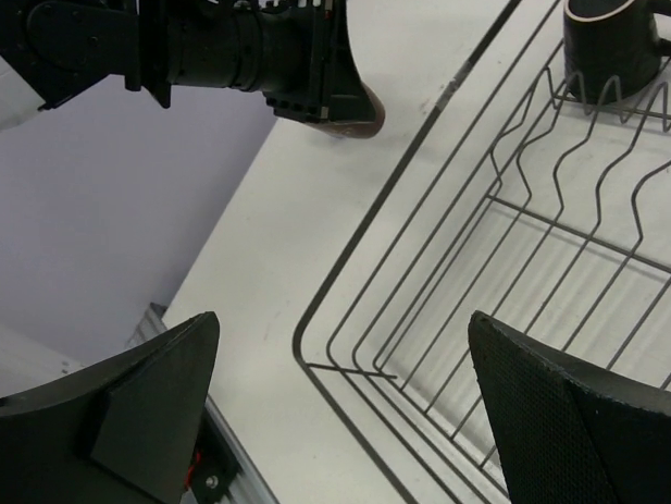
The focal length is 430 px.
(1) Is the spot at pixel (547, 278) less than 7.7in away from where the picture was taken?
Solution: No
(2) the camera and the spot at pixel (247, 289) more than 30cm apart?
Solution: Yes
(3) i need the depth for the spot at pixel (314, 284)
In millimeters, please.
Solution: 532mm
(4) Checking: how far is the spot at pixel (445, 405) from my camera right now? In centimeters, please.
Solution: 36.8cm
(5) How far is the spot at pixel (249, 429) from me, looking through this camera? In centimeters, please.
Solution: 51.0cm
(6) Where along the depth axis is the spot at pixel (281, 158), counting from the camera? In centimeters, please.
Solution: 69.1cm
